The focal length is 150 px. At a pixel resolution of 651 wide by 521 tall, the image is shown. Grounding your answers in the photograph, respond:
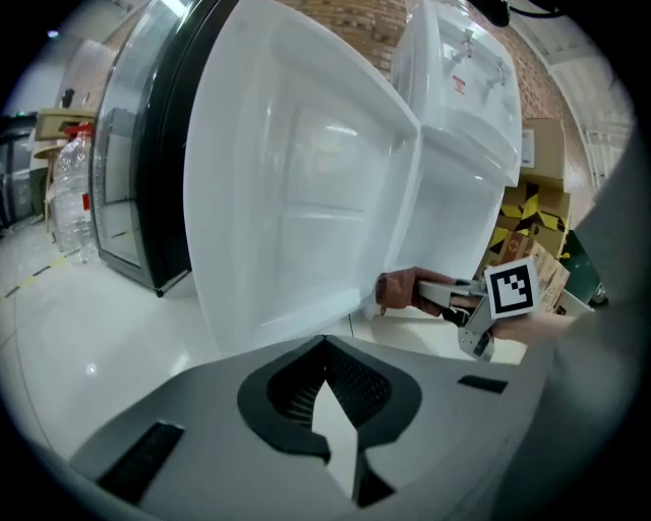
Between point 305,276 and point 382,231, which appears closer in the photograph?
point 305,276

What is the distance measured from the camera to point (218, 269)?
9.4 cm

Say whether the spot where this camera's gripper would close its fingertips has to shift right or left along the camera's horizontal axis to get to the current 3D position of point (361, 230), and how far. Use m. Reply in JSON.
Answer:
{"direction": "right", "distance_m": 0.051}

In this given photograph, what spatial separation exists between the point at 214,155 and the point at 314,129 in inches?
4.19

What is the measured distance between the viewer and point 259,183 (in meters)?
0.11

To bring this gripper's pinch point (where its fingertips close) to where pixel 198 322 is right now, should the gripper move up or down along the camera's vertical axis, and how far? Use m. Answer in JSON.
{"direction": "down", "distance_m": 0.072}

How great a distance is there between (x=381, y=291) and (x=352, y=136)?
0.26m

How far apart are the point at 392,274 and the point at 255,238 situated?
0.24 meters

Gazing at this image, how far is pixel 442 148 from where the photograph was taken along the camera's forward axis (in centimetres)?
21.2

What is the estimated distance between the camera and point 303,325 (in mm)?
209

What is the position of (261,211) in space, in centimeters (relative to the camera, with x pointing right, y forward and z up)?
(-5.6, 12.6, 4.3)

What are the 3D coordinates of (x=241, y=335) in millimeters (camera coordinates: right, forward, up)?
(-86, 135, -77)

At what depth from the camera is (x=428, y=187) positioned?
1.296ft

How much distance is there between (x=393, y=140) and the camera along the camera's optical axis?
0.20 metres

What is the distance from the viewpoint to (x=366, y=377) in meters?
0.06

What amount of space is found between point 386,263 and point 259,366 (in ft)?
0.87

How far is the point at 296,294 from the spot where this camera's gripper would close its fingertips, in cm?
10.9

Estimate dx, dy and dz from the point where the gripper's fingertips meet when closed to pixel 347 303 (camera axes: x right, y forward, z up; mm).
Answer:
(31, 163, -27)

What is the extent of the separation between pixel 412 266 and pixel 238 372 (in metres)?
0.56

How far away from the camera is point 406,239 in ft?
1.53

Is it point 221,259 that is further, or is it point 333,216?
point 333,216

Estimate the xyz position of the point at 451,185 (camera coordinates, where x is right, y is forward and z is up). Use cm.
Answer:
(36.5, 34.9, 21.6)

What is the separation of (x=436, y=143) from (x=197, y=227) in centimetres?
36.8

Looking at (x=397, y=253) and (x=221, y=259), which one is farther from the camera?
(x=397, y=253)

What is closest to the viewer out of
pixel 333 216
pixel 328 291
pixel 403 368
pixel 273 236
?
pixel 403 368

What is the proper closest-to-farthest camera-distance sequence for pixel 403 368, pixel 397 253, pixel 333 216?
pixel 403 368 → pixel 333 216 → pixel 397 253

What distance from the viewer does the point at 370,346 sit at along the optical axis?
0.09 m
